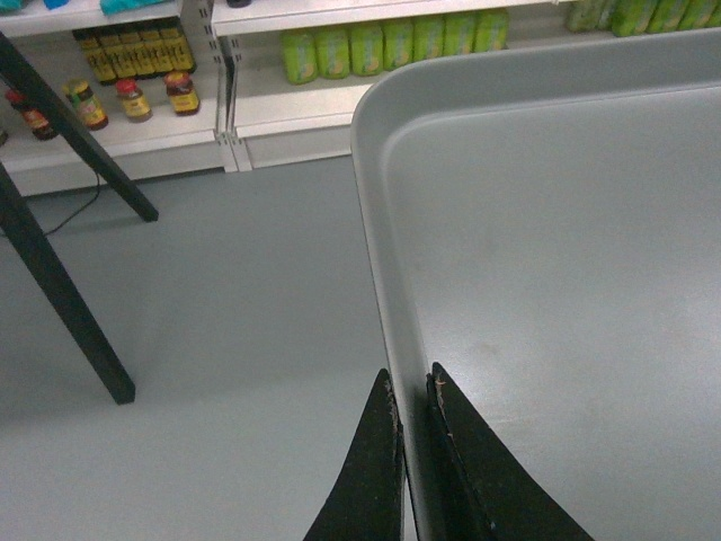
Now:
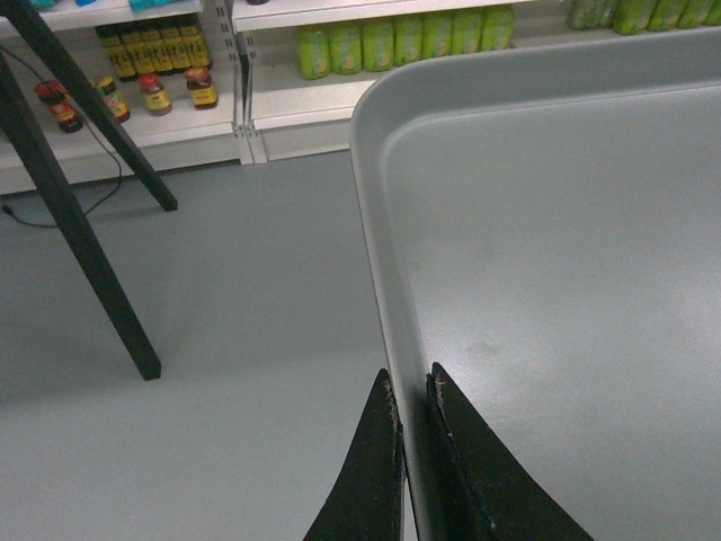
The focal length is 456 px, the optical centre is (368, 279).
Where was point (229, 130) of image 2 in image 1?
[211, 137]
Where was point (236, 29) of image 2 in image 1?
[215, 34]
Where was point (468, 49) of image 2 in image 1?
[461, 52]
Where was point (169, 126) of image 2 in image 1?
[149, 134]
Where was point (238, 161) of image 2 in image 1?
[221, 169]
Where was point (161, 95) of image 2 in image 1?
[140, 101]
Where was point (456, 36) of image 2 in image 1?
[449, 39]
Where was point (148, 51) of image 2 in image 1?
[128, 54]
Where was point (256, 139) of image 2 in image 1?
[240, 146]
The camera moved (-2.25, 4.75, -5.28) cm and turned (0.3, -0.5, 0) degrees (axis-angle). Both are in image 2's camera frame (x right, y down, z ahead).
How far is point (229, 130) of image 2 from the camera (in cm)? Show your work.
In image 1: (211, 137)
Lens distortion: small
Without the rotation = (211, 137) rotated by (-0.3, 0.5, 0) degrees = (216, 140)
Parallax in x = 216 - 229 = -13 px
Pixels from centre = 216 - 368 = -152 px
Depth = (focal length * move right - pixels from centre * move ahead) / parallax = (456 * (-2.25) - (-152) * (-5.28)) / (-13) = (-1026 - 802.56) / (-13) = -1828.56 / (-13) = 140.7 cm
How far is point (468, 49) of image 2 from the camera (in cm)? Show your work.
In image 1: (461, 52)
Lens distortion: small
Without the rotation = (461, 52) rotated by (-0.3, 0.5, 0) degrees = (465, 55)
Parallax in y = 55 - 49 = 6 px, too small to triangulate
Depth by eye: about 151.2 cm
